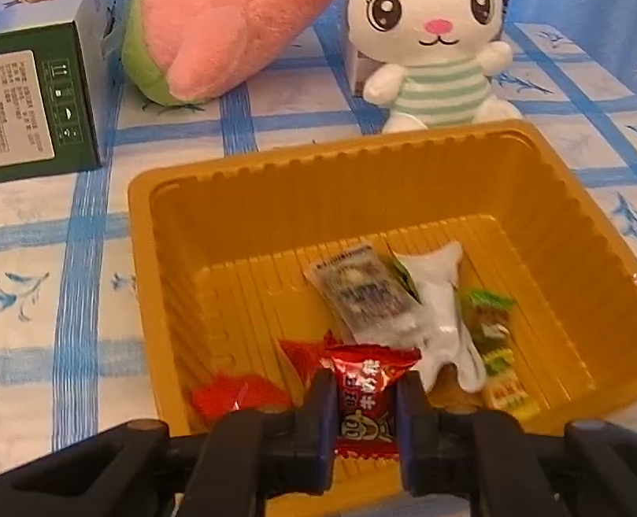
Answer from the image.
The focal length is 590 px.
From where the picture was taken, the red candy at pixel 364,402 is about 6 inches away.
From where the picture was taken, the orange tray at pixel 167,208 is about 13 inches away.
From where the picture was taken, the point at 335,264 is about 14 inches away.
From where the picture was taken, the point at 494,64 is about 17 inches away.
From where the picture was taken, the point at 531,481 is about 3 inches away.
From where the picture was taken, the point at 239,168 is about 13 inches away.
